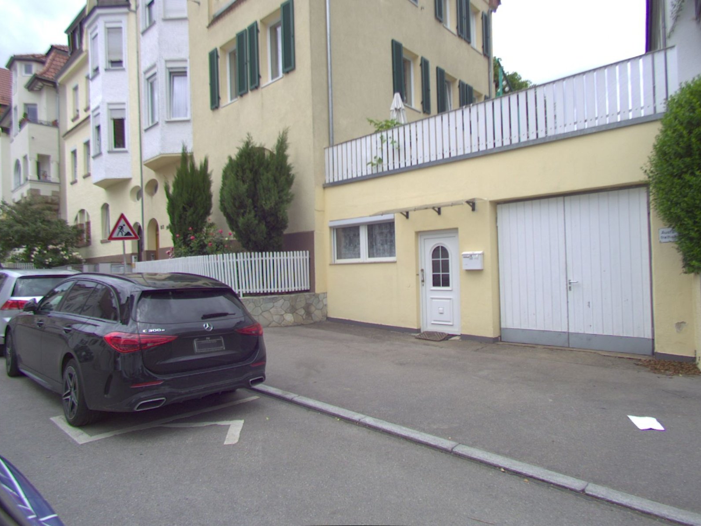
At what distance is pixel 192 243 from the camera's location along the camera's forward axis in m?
11.8

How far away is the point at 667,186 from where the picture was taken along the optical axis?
18.2 ft

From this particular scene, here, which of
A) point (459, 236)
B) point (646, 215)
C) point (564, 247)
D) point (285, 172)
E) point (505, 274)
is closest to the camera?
point (646, 215)

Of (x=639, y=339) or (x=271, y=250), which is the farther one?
(x=271, y=250)

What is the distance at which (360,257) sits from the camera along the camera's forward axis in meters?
10.2

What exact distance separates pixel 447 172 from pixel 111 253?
16665mm

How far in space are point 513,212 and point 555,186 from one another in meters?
0.84

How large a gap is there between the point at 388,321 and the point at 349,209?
260 cm

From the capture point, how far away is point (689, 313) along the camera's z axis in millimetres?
5786

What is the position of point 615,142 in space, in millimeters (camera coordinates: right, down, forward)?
(3906, -1722, 6339)

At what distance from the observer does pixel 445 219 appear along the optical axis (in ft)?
27.0

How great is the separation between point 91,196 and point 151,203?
6.80 metres

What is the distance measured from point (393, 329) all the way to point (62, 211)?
25544mm

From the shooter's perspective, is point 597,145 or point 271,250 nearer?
point 597,145

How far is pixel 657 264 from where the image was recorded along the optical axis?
6.14 m

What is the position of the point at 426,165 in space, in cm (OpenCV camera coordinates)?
(148, -182, 842)

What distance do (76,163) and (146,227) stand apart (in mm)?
10069

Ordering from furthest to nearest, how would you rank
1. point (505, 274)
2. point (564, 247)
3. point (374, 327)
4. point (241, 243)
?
point (241, 243) → point (374, 327) → point (505, 274) → point (564, 247)

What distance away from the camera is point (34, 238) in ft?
64.2

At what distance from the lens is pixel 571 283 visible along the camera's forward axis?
6934 millimetres

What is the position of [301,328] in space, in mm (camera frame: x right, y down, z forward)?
(-1095, 1413, 9786)

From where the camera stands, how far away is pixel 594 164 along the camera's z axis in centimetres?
650

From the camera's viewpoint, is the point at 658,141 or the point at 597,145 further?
the point at 597,145
